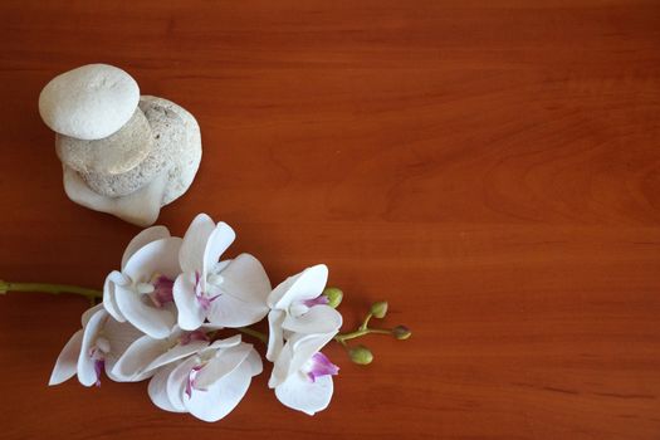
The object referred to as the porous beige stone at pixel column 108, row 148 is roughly sixty-two millimetres long.
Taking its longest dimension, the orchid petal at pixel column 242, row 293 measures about forty-nine millimetres.
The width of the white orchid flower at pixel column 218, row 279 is seventy-seven millimetres.
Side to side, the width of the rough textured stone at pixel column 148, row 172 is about ninety-three millimetres.
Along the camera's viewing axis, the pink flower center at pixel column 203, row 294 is seven hundred seven millimetres out.
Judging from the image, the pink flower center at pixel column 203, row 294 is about twenty-eight millimetres long.
